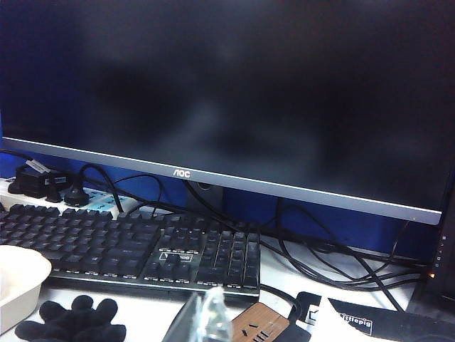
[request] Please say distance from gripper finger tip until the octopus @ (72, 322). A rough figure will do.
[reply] ~10 inches
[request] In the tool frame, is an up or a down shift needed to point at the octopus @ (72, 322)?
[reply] down
